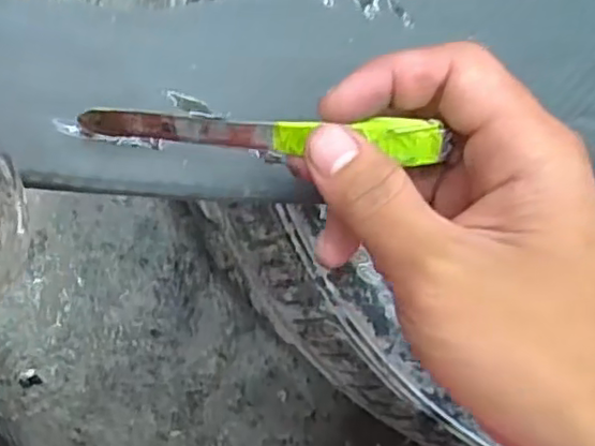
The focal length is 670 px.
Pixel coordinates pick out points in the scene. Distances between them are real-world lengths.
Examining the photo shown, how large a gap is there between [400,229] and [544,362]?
52 millimetres

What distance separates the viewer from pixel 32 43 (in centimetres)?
25.6

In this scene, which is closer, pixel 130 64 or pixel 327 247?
pixel 327 247

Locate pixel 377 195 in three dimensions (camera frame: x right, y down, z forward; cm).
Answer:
(2.3, -0.8, 21.0)

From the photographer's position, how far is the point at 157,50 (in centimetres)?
26.7

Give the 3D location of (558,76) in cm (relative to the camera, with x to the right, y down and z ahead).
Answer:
(11.0, -6.3, 31.8)

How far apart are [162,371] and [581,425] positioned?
436mm

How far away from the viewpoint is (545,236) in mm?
202

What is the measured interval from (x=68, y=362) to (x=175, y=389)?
3.86 inches

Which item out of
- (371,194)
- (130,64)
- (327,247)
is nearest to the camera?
(371,194)

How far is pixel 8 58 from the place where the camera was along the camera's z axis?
0.829ft

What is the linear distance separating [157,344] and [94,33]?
0.368 metres

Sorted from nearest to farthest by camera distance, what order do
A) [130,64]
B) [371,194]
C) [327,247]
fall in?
[371,194] → [327,247] → [130,64]

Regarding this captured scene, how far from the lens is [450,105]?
21.7 cm

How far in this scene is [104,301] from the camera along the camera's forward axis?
56.2 centimetres

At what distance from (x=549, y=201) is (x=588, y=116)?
0.135 m

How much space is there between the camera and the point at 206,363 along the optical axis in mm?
590

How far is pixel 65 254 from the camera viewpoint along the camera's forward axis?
552 millimetres

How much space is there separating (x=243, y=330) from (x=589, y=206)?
42.7 centimetres

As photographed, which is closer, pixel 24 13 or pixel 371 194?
pixel 371 194

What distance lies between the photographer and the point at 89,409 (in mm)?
559

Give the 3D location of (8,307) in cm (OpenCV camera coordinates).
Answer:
(-24.8, 7.2, 53.5)
